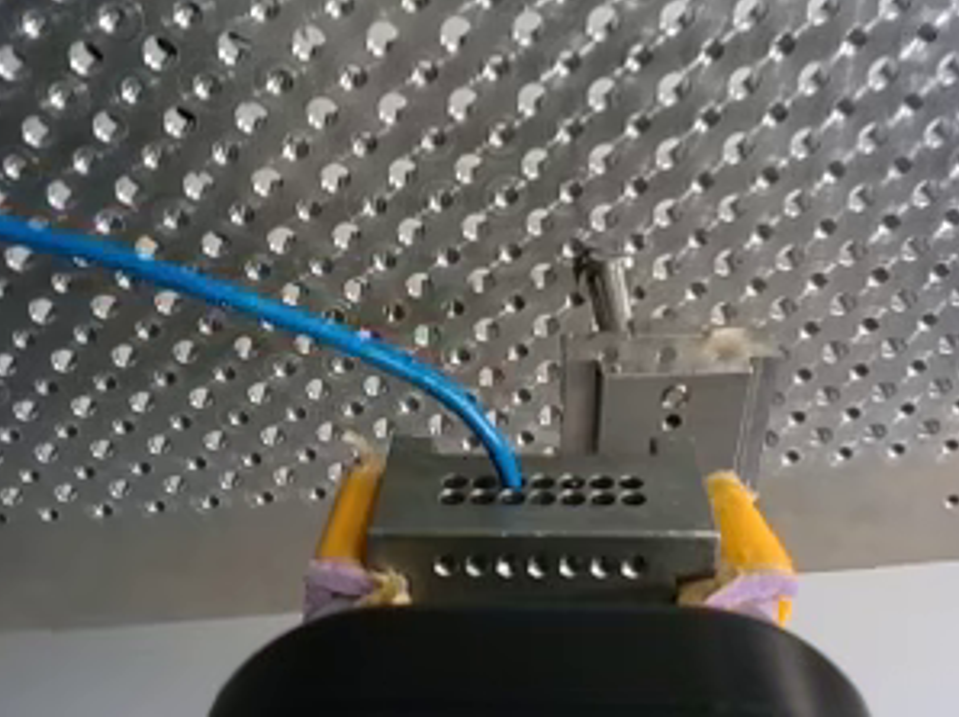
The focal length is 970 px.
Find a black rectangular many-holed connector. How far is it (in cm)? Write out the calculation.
Pixel: (590, 535)
Opposite edges: (374, 520), (709, 520)
Apparent size = 709 - 374 = 335 px
Real size ~ 4.0 cm
Depth = focal length * real size / apparent size = 970 * 4.0 / 335 = 11.6 cm
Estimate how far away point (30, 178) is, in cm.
28.3
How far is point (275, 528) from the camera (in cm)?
37.7
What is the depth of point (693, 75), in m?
0.276
